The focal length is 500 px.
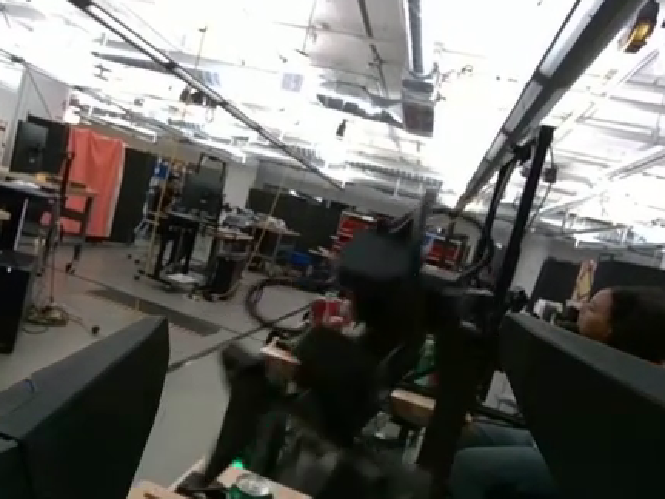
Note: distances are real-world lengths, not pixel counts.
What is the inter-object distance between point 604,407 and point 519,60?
14.639 ft

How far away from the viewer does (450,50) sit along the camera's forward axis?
4.100 meters

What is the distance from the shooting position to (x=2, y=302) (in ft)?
10.067

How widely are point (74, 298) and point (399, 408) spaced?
3888 millimetres

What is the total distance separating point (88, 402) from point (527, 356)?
79mm

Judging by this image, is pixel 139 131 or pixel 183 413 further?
pixel 139 131

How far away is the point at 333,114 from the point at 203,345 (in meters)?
2.997

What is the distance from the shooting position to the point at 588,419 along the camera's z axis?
0.273 ft

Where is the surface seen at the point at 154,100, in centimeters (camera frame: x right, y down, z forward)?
(-203.7, -169.9, 556.3)

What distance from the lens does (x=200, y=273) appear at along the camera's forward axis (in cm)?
598.2

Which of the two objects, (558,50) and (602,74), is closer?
(558,50)

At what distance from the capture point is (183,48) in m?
5.212

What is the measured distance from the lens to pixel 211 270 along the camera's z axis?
5.786 metres

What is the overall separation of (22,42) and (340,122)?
137.86 inches

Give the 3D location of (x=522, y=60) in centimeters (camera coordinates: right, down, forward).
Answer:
(148.0, -147.6, 401.6)

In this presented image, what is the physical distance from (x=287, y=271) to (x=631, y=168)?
374.1 cm

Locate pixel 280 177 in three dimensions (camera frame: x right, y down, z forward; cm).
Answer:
(-62.0, -84.7, 590.1)

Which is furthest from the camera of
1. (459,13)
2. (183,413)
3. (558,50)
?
(459,13)

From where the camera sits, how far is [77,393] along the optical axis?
6.8 cm

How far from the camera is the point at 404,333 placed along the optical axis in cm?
39.5

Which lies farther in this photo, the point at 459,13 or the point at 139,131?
the point at 139,131

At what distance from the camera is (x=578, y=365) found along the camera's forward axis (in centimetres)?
8.5

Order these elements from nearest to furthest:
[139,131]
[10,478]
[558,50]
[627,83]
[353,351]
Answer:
[10,478] < [353,351] < [558,50] < [627,83] < [139,131]
